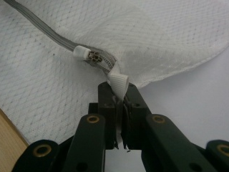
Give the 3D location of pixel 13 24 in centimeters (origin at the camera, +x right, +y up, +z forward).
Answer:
(-11.3, 6.9, 16.5)

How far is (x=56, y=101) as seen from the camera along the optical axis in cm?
13.0

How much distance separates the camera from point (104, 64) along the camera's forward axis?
0.11 metres

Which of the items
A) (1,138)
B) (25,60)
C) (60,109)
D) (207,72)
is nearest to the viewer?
(1,138)

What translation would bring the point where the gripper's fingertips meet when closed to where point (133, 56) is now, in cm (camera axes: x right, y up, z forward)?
(1.5, 3.0, 1.5)

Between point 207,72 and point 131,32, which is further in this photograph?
point 207,72

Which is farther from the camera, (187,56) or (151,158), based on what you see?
(187,56)

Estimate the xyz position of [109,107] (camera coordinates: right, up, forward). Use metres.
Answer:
(-0.003, -0.010, 0.076)

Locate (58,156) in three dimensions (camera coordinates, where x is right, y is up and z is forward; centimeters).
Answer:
(-2.0, -2.5, 5.3)

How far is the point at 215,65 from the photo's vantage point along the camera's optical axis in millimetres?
194

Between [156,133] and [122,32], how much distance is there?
101 millimetres

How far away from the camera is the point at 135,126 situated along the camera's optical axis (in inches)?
3.00

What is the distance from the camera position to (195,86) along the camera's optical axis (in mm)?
178

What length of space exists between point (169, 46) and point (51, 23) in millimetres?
124

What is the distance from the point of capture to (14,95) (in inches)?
5.00

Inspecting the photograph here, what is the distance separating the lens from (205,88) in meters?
0.18

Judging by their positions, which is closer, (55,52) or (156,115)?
(156,115)

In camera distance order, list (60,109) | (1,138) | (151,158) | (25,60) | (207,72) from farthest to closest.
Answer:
(207,72), (25,60), (60,109), (1,138), (151,158)

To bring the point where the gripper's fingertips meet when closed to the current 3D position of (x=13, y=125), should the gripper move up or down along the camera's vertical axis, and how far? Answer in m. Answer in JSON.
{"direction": "down", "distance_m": 0.024}

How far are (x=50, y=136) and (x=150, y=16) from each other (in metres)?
0.19

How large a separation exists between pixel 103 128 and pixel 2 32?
17.0cm

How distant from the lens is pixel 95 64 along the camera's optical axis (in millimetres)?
117

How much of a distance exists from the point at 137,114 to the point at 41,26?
15.0 centimetres

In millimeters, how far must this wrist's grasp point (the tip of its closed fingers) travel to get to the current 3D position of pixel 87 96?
33

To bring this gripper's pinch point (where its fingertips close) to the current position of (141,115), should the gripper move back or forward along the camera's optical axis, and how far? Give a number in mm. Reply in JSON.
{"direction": "back", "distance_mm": 37}

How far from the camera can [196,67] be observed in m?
0.19

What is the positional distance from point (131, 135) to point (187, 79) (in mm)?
130
